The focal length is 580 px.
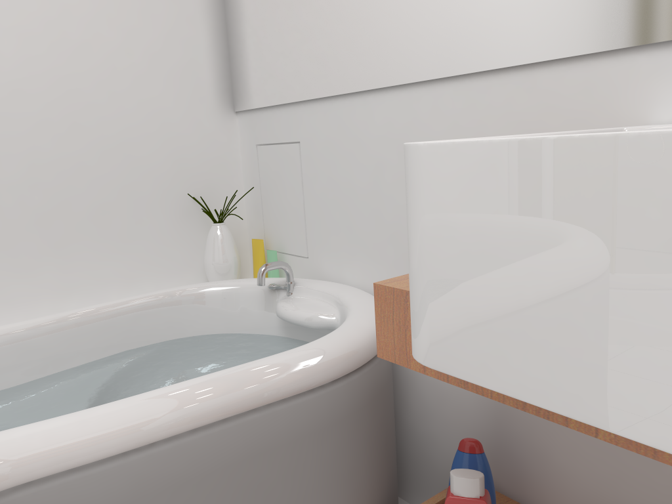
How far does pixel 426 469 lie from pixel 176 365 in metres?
0.66

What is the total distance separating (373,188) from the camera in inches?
55.6

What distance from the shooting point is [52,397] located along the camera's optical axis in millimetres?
1245

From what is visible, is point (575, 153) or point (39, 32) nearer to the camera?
point (575, 153)

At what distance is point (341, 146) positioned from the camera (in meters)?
1.48

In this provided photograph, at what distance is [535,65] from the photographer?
1.02 metres

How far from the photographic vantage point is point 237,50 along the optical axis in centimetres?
179

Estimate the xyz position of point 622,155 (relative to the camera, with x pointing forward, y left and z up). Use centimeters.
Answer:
(39, -19, 6)

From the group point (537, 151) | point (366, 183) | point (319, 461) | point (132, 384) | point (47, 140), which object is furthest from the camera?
point (47, 140)

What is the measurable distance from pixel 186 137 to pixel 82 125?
30 cm

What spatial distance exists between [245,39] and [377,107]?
24.1 inches

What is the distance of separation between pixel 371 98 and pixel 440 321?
36.3 inches

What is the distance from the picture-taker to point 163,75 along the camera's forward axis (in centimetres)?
171

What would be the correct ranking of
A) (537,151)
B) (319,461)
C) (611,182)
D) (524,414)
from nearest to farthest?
(611,182) → (537,151) → (319,461) → (524,414)

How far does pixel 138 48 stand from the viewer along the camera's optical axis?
1.66 m

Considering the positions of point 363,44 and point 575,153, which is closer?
point 575,153

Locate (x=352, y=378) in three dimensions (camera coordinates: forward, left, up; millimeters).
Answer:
(1080, -31, -236)

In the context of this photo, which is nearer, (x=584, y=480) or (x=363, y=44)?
(x=584, y=480)

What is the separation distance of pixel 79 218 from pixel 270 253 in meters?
0.54

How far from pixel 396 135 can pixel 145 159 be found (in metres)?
0.80

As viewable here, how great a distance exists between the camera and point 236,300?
1.59 metres

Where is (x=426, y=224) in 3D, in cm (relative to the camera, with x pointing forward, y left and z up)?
(54, -8, 3)

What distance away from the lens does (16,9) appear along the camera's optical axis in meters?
1.46
